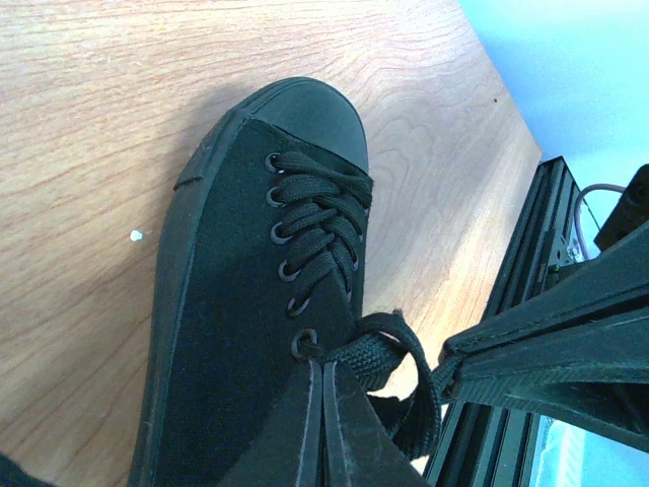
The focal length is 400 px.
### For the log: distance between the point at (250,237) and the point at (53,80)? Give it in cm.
about 9.8 cm

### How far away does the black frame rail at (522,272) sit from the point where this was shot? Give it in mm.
about 387 mm

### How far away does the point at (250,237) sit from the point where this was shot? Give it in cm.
about 15.0 cm

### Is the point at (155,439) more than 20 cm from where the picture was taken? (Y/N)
N

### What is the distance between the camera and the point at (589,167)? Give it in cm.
about 61.1 cm

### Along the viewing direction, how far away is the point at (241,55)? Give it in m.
about 0.225 m

